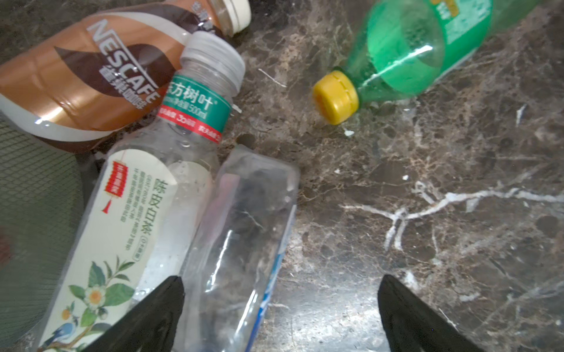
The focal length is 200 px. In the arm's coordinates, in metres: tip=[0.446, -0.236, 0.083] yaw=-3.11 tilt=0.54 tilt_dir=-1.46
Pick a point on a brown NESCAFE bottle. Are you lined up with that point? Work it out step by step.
Brown NESCAFE bottle: at (76, 85)
Where the gripper would land: (279, 273)
Error right in the picture ≈ -0.119 m
Error up in the picture ≈ 0.102 m
Picture right, in the arm's axes = (cos(yaw), sin(yaw)) = (cos(-3.11), sin(-3.11)) = (-1.000, -0.032)
Picture up, in the arm's axes = (-sin(yaw), cos(yaw)) = (0.032, -1.000)
Move = error right × picture right + error up × picture up = -0.119 × (-1.000, -0.032) + 0.102 × (0.032, -1.000) = (0.122, -0.098) m
New position = tip + move = (0.446, -0.236) + (0.122, -0.098) = (0.568, -0.334) m
Length of the move = √(0.122² + (-0.098)²) = 0.156 m
Lined up (within 0.02 m)? 0.156 ≥ 0.02, so no
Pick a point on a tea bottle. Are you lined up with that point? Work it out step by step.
Tea bottle: at (128, 213)
Where the gripper would land: (279, 273)
Error right in the picture ≈ -0.084 m
Error up in the picture ≈ 0.032 m
Picture right, in the arm's axes = (cos(yaw), sin(yaw)) = (cos(-3.11), sin(-3.11)) = (-1.000, -0.032)
Picture up, in the arm's axes = (-sin(yaw), cos(yaw)) = (0.032, -1.000)
Move = error right × picture right + error up × picture up = -0.084 × (-1.000, -0.032) + 0.032 × (0.032, -1.000) = (0.085, -0.029) m
New position = tip + move = (0.446, -0.236) + (0.085, -0.029) = (0.531, -0.265) m
Length of the move = √(0.085² + (-0.029)²) = 0.090 m
Lined up (within 0.02 m)? 0.090 ≥ 0.02, so no
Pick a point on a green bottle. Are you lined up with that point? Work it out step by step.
Green bottle: at (405, 61)
Where the gripper would land: (279, 273)
Error right in the picture ≈ 0.075 m
Error up in the picture ≈ 0.115 m
Picture right, in the arm's axes = (cos(yaw), sin(yaw)) = (cos(-3.11), sin(-3.11)) = (-1.000, -0.032)
Picture up, in the arm's axes = (-sin(yaw), cos(yaw)) = (0.032, -1.000)
Move = error right × picture right + error up × picture up = 0.075 × (-1.000, -0.032) + 0.115 × (0.032, -1.000) = (-0.071, -0.117) m
New position = tip + move = (0.446, -0.236) + (-0.071, -0.117) = (0.375, -0.353) m
Length of the move = √((-0.071)² + (-0.117)²) = 0.137 m
Lined up (within 0.02 m)? 0.137 ≥ 0.02, so no
